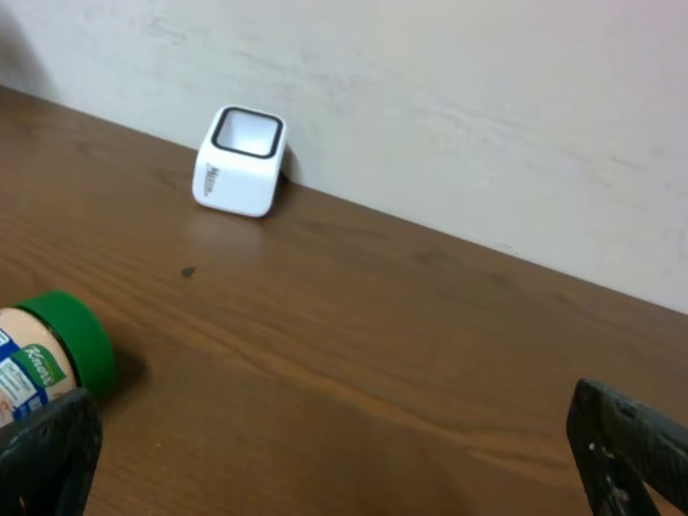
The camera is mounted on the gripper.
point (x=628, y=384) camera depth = 43 cm
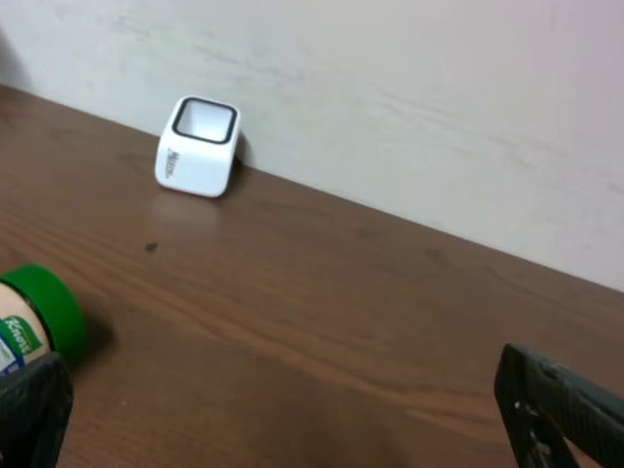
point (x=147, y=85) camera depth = 59 cm
